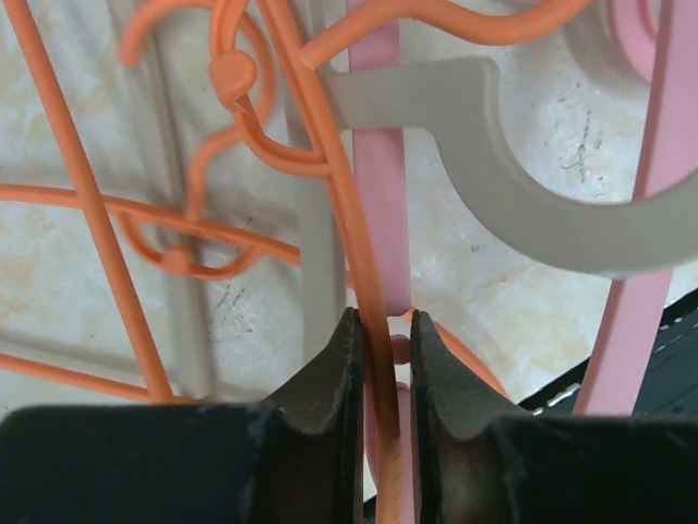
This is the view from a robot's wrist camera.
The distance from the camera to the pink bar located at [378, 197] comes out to 14.1 cm.
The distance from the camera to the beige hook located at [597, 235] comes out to 9.9 cm.
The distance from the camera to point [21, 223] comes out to 23.0 cm.
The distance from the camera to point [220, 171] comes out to 21.9 cm.
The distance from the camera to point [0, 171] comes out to 22.4 cm.
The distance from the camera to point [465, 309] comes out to 23.2 cm.
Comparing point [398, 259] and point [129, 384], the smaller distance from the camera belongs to point [398, 259].
